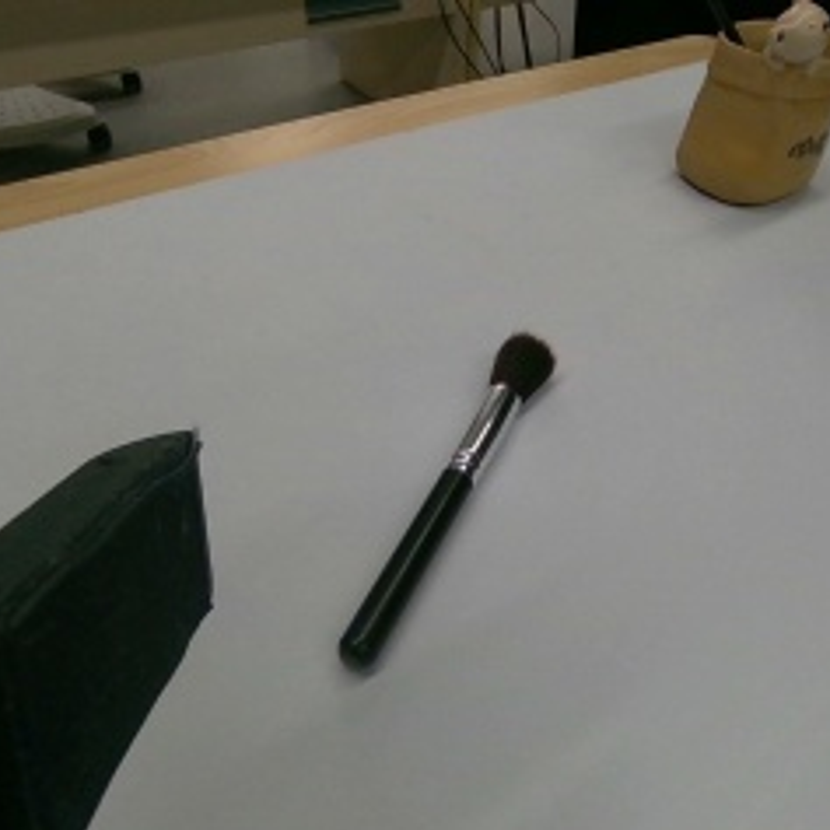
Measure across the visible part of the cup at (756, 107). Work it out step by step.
Actual size ≈ 7.2 cm
Edges: (703, 88), (828, 133)
Size in the image = √((828 - 703)² + (133 - 88)²) = 133 px
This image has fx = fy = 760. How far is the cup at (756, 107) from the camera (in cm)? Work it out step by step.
Distance = focal length × actual size / size in the image = 760 × 7.2 / 133 = 41.1 cm
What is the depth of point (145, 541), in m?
0.079
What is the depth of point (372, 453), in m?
0.278
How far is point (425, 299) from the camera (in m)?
0.350
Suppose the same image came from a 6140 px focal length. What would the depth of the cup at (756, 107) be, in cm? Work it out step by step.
Distance = focal length × actual size / size in the image = 6140 × 7.2 / 133 = 332.4 cm
